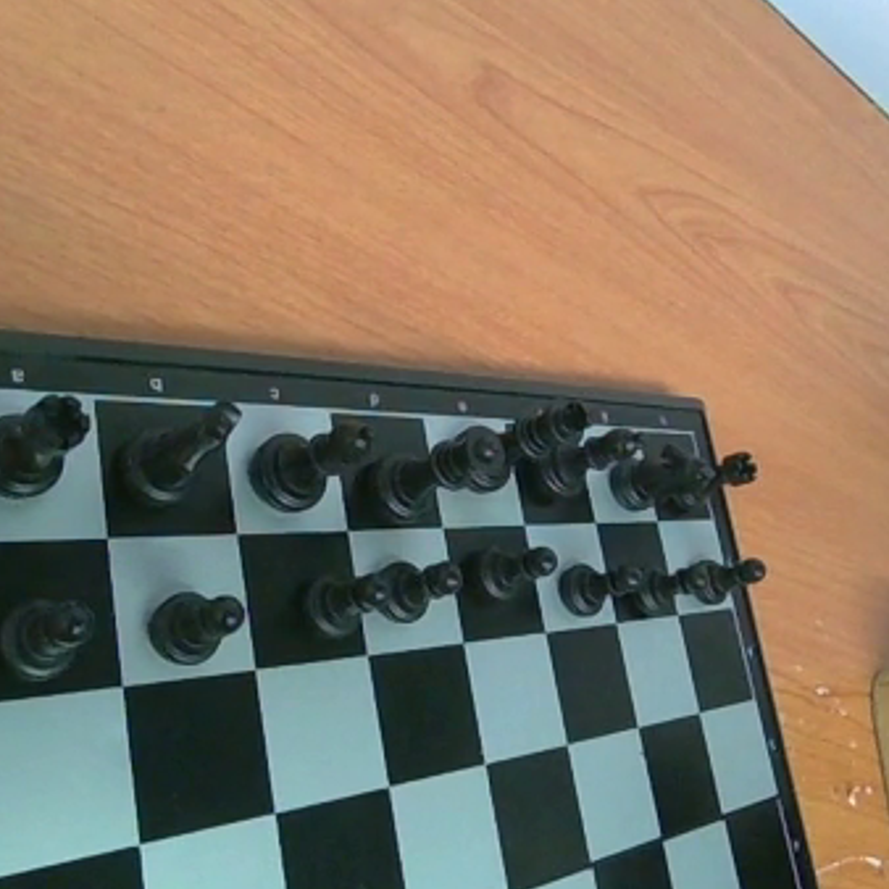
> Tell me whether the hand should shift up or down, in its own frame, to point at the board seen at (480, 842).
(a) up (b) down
(b) down
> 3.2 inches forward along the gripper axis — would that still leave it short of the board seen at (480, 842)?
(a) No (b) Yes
(b) Yes
